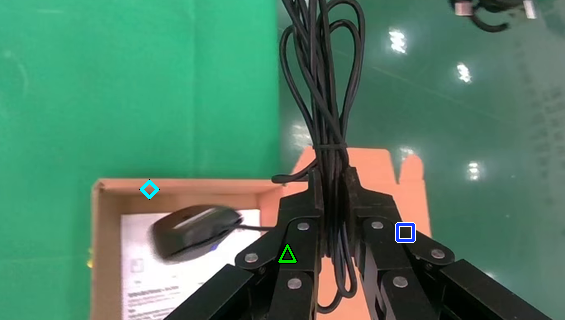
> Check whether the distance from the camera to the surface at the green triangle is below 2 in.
No
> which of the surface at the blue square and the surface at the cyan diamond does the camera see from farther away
surface at the cyan diamond
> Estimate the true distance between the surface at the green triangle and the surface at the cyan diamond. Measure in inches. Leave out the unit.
10.5
